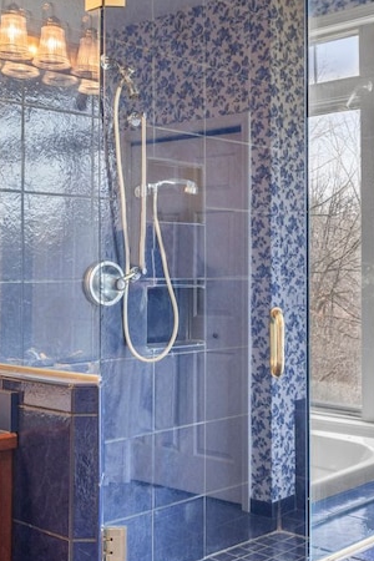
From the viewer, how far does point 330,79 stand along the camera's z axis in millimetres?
2213

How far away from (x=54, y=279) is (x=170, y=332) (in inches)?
14.8

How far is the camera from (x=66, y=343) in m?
2.29

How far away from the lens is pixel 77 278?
2299mm

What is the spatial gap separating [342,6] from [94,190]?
2.90 ft

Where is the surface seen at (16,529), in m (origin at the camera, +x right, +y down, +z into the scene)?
(-0.46, 0.66, 2.23)

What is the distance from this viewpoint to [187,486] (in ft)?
8.32

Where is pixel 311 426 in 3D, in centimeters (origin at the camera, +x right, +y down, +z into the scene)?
(34, 39, 221)

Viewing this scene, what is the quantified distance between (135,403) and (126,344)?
0.57 ft

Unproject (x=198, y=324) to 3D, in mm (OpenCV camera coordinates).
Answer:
(37, 135, 2513)

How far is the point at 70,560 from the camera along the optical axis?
207cm

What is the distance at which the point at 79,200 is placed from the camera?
7.62 feet

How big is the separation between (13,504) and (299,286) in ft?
3.21

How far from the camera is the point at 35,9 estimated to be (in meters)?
2.36

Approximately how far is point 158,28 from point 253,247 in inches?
27.9

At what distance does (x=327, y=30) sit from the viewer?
2210 mm

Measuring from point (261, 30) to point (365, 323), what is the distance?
3.07ft

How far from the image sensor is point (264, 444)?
8.29 feet
